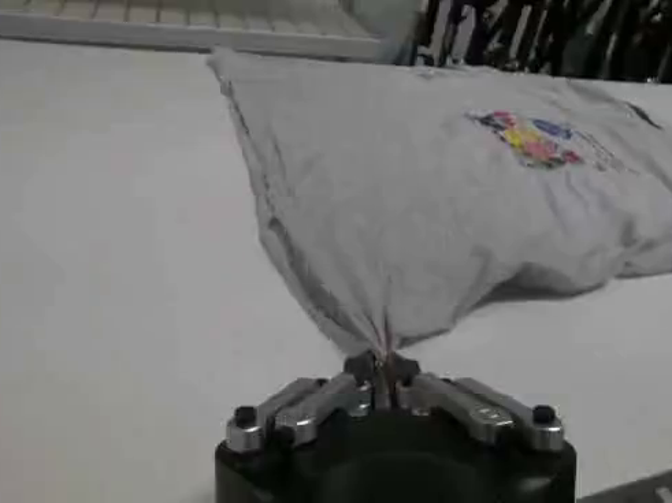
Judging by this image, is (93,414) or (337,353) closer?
(93,414)

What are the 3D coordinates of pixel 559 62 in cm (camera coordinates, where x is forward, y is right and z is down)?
(139.9, 70.5, -59.9)

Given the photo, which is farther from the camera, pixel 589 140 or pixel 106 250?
pixel 589 140

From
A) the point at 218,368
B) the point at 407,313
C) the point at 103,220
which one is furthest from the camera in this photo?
the point at 103,220

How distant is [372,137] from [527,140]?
0.596 ft

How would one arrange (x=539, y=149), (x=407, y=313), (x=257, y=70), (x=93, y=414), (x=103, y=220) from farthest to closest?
(x=257, y=70), (x=539, y=149), (x=103, y=220), (x=407, y=313), (x=93, y=414)

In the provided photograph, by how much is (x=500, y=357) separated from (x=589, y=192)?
0.24 m

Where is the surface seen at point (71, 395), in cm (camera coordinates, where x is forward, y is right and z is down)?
(20.4, -11.8, 6.5)

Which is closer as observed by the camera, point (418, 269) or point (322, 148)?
point (418, 269)

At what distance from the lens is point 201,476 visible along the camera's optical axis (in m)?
0.18

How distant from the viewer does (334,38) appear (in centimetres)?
97.0

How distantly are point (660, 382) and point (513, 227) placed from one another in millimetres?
141

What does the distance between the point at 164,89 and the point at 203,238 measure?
0.863ft

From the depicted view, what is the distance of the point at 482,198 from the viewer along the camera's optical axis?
37.4cm

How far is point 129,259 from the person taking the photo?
276 millimetres

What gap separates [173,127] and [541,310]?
34.5cm

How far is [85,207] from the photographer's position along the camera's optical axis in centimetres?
31.1

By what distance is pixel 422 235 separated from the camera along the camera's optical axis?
1.056ft

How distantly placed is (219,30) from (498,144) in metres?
0.68

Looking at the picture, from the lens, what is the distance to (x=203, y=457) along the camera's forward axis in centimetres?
18.9

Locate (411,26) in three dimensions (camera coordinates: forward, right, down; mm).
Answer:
(1302, 218, -651)

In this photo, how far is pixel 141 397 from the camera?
0.21m

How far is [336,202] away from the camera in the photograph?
0.34m
